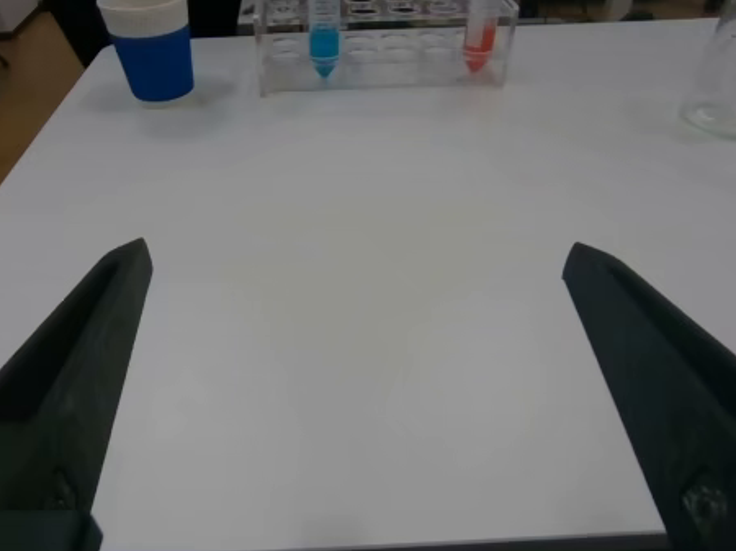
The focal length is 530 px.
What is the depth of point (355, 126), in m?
0.459
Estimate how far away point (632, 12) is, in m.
2.688
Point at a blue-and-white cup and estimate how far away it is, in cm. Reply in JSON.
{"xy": [164, 61], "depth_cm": 46.5}
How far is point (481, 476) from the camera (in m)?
0.225
